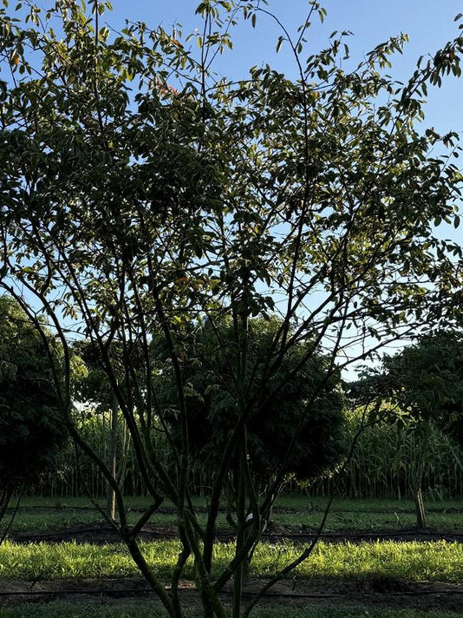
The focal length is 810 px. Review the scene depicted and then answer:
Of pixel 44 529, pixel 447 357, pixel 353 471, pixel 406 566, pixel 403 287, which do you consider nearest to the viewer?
pixel 403 287

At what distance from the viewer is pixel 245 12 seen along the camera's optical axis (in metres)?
4.19

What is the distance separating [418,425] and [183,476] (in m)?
1.37

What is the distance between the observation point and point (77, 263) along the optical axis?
4.31 m

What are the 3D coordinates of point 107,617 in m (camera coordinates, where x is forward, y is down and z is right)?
(8.40, 3.19, -1.29)

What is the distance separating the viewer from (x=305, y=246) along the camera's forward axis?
452cm

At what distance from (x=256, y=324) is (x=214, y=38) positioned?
4327mm

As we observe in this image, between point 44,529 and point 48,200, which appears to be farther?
point 44,529

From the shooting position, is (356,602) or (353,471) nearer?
(356,602)

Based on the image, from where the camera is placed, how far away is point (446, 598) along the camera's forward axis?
10064 mm

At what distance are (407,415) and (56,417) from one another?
683cm

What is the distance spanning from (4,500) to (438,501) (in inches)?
754

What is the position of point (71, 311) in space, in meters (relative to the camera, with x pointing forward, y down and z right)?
(4.72, 0.01, -0.94)

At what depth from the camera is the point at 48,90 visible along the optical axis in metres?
4.02

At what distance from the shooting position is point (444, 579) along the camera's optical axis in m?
11.4

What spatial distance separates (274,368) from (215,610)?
50.5 inches

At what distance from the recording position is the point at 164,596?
428 cm

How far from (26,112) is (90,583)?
8444mm

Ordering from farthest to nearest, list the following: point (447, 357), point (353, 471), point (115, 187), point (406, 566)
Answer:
1. point (353, 471)
2. point (406, 566)
3. point (447, 357)
4. point (115, 187)

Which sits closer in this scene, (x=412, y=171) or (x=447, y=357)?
(x=412, y=171)

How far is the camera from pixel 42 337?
436 centimetres

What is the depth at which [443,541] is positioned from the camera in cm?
1551

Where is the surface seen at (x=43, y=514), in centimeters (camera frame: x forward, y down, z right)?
(2059, 524, -481)
